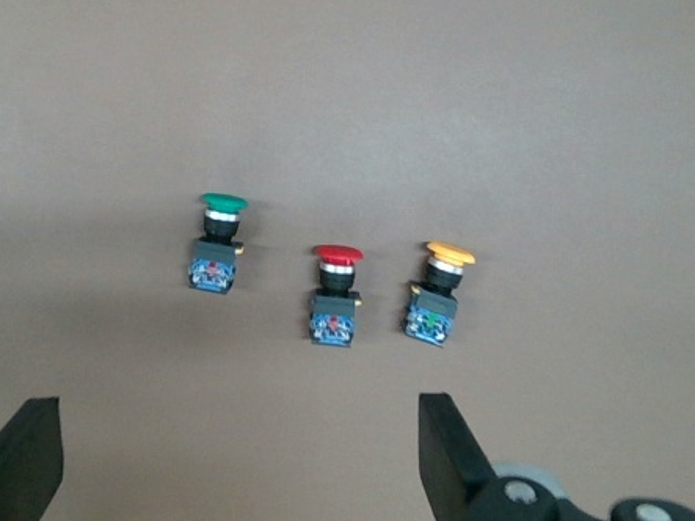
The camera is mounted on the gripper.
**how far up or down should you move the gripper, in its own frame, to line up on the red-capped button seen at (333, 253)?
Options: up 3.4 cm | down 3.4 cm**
down 3.4 cm

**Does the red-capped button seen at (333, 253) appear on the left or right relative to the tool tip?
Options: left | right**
right

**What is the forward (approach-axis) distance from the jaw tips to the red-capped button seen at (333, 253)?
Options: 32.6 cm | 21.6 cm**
32.6 cm

